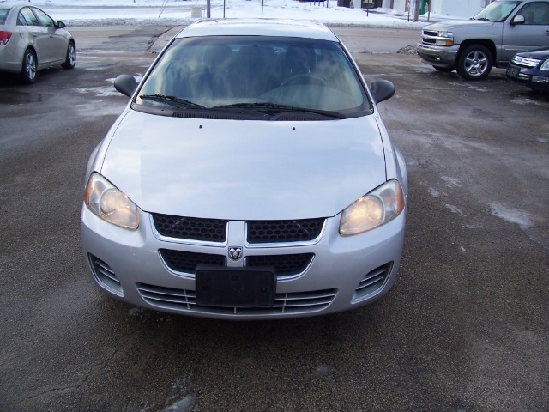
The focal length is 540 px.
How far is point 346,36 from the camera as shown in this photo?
77.0 ft

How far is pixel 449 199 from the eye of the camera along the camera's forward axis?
5391mm

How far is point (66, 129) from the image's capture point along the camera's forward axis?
7.82 meters

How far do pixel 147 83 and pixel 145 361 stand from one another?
7.30 feet

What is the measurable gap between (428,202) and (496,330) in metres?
2.21

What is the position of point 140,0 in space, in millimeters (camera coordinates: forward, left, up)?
(53844, 13380, 20475)

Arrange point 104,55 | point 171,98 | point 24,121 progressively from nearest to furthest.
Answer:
point 171,98 → point 24,121 → point 104,55

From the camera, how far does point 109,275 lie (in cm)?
294

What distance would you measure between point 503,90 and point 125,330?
36.2 ft

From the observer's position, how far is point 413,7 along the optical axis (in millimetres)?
45125

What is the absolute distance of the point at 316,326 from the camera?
3238mm

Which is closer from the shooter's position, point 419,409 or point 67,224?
point 419,409

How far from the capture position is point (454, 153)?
7051 millimetres

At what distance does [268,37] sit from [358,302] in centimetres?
245

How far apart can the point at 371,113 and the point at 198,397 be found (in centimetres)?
233

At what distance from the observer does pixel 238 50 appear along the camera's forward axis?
4.25m

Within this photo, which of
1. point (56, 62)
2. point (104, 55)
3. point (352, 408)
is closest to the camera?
point (352, 408)

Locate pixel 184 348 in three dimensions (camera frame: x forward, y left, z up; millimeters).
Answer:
(3002, 503, -789)

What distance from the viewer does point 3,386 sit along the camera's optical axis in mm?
2678

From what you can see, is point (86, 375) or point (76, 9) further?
point (76, 9)

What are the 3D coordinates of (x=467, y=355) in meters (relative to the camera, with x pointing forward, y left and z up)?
(3.00, -1.07, -0.83)

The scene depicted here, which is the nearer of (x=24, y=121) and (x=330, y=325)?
(x=330, y=325)

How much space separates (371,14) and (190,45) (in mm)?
39349
